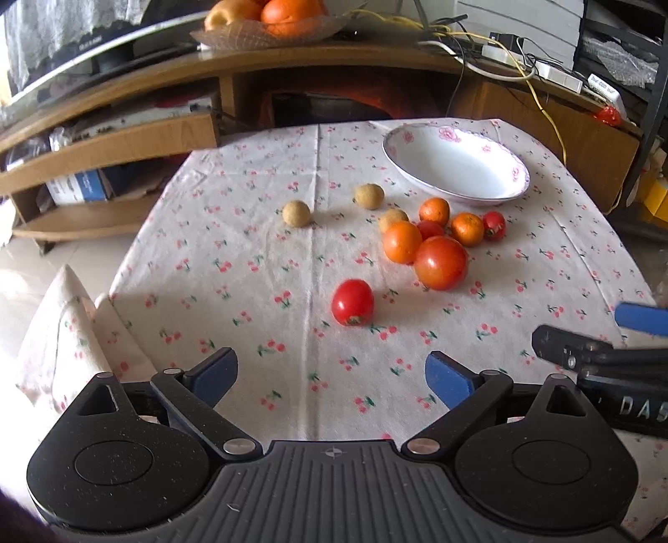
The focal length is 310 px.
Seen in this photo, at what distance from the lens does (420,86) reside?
0.569 metres

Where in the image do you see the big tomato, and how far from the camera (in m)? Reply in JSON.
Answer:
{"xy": [440, 262], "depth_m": 0.219}

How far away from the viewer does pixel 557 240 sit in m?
0.283

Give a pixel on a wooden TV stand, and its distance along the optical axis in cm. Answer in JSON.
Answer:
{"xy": [125, 138], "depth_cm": 38.1}

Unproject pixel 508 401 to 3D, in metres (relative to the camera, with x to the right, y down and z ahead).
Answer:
(0.054, 0.037, 0.081)

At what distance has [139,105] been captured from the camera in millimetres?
418

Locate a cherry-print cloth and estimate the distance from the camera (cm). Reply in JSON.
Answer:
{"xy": [259, 267], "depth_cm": 25.8}

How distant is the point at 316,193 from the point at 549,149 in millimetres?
464

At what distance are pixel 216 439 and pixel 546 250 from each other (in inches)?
13.22

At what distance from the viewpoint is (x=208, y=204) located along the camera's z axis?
31.4 cm

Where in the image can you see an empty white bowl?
(497, 196)

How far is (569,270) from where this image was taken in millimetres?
254

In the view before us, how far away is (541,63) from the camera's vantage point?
1.400 feet

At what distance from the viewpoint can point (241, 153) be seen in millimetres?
396

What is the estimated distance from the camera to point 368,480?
0.165 ft

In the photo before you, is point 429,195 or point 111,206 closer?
point 429,195

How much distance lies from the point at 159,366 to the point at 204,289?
75 millimetres

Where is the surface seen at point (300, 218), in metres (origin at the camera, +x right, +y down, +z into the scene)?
(-0.029, -0.058, 0.280)

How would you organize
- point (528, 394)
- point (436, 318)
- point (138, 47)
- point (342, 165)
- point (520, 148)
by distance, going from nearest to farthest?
point (528, 394) < point (436, 318) < point (342, 165) < point (520, 148) < point (138, 47)

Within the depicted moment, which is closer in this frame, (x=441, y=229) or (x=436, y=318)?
(x=436, y=318)

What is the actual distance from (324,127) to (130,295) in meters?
0.360
